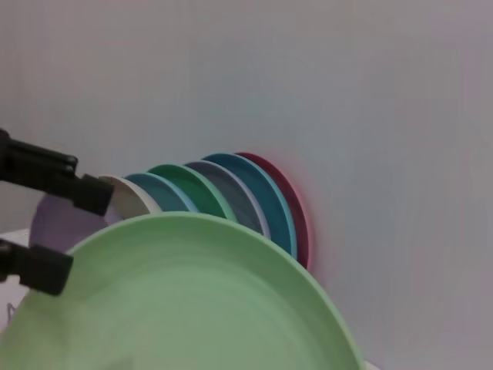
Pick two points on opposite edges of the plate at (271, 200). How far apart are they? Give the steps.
True size ≈ 11.2 cm
Edges: (224, 153), (295, 237)
Size in pixels = √((295 - 224)² + (237 - 153)²) = 110 px
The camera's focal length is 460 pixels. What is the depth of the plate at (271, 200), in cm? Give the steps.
Distance from the camera = focal length × true size / size in pixels = 460 × 11.2 / 110 = 46.8 cm
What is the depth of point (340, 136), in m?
0.425
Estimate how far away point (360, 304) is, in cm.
46.9
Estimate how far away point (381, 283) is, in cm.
44.5
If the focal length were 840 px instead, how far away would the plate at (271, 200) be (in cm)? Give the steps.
Distance from the camera = focal length × true size / size in pixels = 840 × 11.2 / 110 = 85.5 cm
